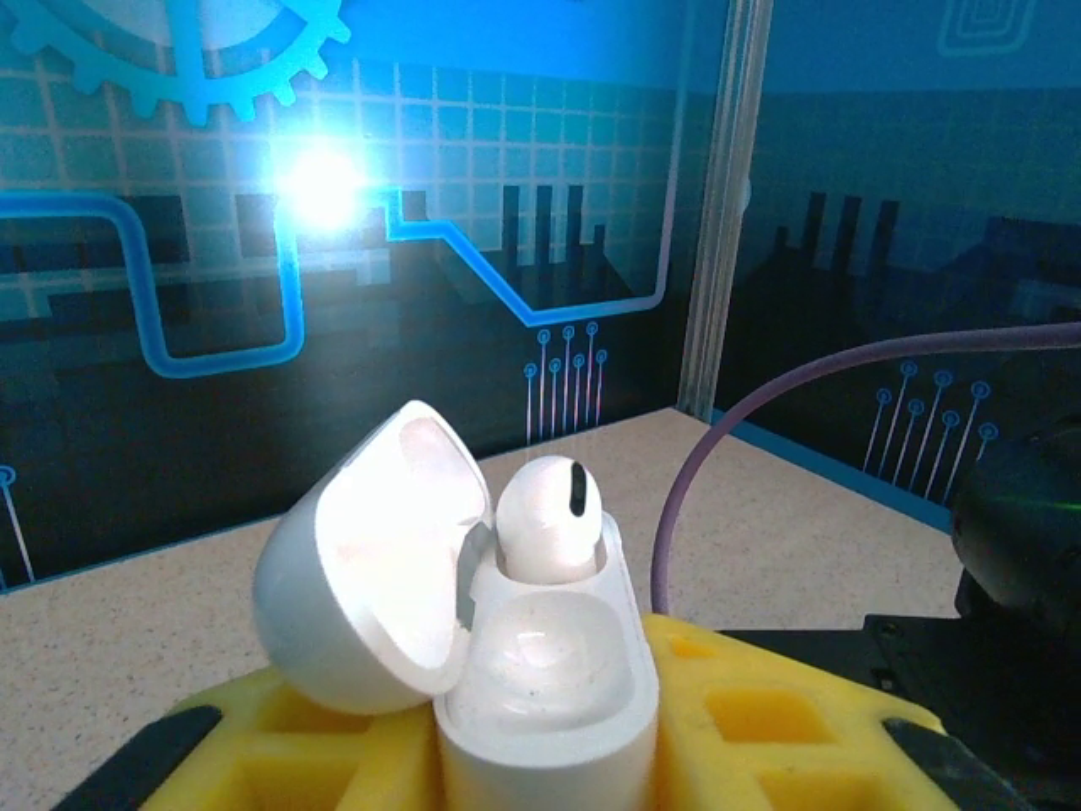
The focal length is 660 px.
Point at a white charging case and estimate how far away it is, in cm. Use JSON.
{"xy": [389, 607], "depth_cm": 5.5}
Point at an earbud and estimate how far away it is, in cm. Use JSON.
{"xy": [549, 506], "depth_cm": 8.4}
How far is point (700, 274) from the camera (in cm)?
88.6
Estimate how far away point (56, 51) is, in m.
0.448
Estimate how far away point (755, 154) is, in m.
0.810
